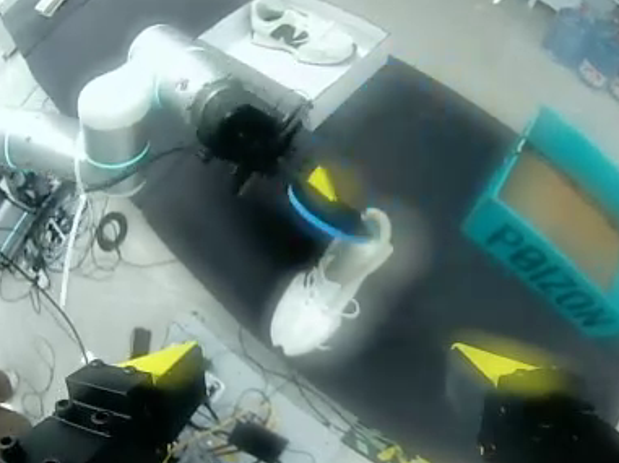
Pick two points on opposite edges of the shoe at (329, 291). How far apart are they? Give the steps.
Real span ~ 27.1 cm
Edge pixels: (274, 344), (391, 233)
Apparent span = sqrt((391 - 274)**2 + (344 - 233)**2) = 161 px
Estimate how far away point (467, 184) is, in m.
0.68
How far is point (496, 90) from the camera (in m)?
1.76
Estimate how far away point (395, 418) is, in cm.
54.0
